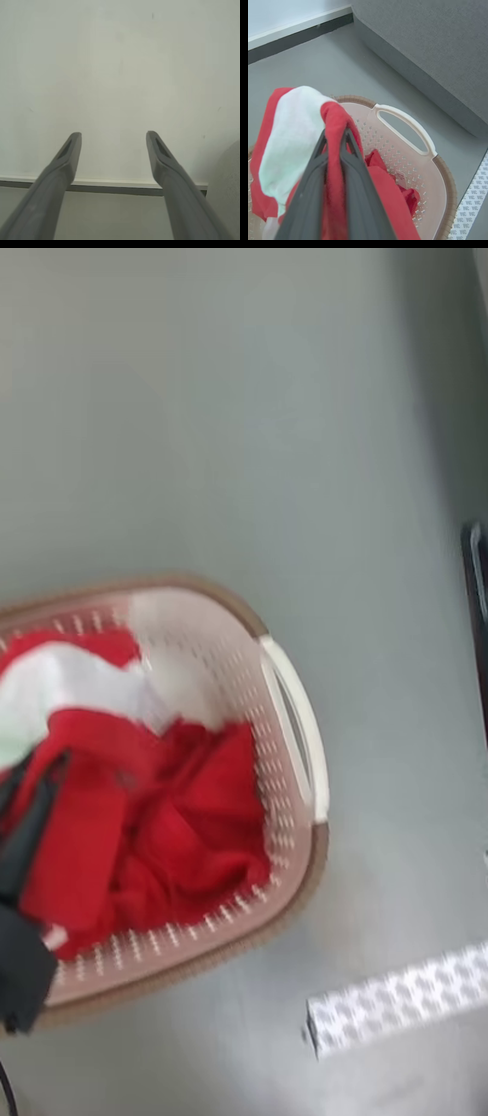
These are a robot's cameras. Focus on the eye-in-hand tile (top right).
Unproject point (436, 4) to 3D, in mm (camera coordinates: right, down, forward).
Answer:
(117, -202, 327)

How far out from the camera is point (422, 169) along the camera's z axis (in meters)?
0.25

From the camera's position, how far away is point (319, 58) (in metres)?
0.49

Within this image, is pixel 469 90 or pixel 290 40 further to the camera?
pixel 290 40

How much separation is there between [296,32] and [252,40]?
0.413 ft

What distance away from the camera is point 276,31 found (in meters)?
0.40

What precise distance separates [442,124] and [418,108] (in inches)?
2.92

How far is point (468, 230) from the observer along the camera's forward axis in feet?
1.18

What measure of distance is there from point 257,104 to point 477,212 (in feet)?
1.75

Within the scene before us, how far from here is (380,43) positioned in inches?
16.85

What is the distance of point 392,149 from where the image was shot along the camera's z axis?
0.902ft

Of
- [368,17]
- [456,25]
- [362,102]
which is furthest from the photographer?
[368,17]

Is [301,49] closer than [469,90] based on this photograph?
No

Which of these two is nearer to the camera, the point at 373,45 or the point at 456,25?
the point at 456,25

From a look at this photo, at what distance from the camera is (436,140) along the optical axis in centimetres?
45.5

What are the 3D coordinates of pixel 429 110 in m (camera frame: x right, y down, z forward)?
(0.160, -0.025, 0.497)

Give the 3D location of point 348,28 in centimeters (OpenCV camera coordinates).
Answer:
(-6.6, -30.8, 58.2)

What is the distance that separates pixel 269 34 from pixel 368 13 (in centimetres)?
24.1

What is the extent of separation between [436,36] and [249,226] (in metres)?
0.45

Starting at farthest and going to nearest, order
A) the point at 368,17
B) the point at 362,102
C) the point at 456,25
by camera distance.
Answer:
1. the point at 368,17
2. the point at 456,25
3. the point at 362,102

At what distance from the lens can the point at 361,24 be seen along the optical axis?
43.4 cm

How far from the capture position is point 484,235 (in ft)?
1.19

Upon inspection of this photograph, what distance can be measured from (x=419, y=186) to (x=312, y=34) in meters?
0.49
